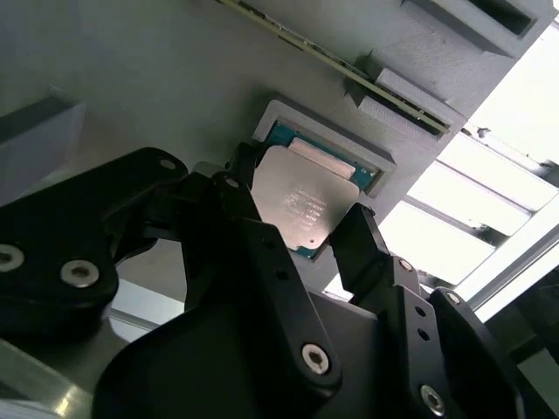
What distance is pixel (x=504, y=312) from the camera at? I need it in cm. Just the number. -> 135.8
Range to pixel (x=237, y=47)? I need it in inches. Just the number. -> 5.1
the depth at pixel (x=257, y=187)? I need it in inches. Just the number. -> 5.6
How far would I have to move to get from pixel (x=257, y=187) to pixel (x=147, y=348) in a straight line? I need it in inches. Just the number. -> 3.6
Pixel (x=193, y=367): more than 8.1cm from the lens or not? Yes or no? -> no
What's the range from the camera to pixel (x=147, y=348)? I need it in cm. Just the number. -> 5.9
